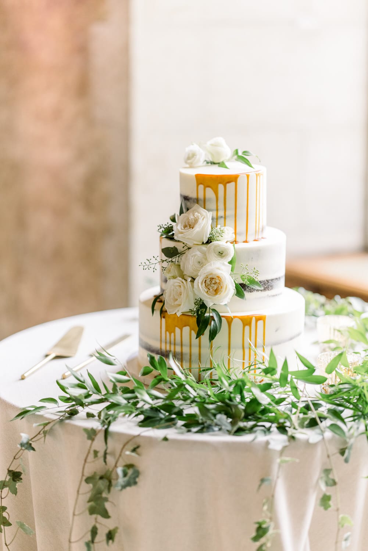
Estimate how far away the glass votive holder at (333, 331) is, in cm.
164.9
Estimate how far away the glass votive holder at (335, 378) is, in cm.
132.1
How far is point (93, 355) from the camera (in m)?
1.55
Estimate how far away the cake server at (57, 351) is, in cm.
160.5
